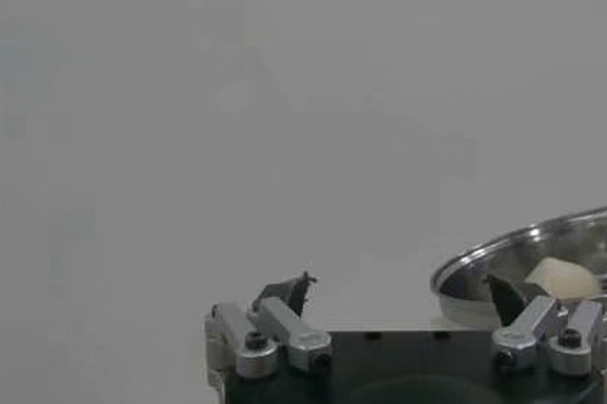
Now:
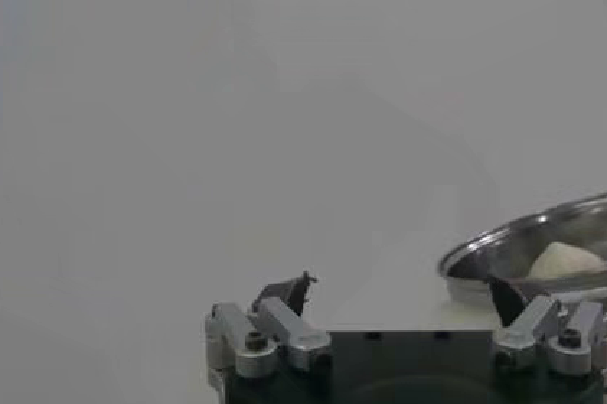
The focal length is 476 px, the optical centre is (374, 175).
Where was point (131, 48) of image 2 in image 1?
[128, 50]
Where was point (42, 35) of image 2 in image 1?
[38, 36]
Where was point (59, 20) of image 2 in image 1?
[56, 22]
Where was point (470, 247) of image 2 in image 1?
[463, 260]
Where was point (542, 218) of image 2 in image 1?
[535, 232]
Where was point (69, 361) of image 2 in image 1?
[63, 362]
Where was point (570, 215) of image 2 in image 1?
[563, 229]
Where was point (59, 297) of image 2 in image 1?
[54, 299]
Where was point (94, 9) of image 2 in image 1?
[91, 10]
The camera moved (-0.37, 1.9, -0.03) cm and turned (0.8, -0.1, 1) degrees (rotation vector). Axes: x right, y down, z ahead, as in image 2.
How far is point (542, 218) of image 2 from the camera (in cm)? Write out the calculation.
Match in image 1: (535, 232)
Lens distortion: small
Without the rotation = (535, 232) rotated by (-0.8, 0.1, -1) degrees = (537, 236)
Parallax in y = 236 - 218 = 18 px
Pixels from centre = 236 - 175 = 61 px
Depth = (focal length · move down - pixels from centre · move ahead) / parallax = (476 · 1.9 - 61 · (-0.03)) / 18 = (904.4 - (-1.83)) / 18 = 906.23 / 18 = 50.3 cm
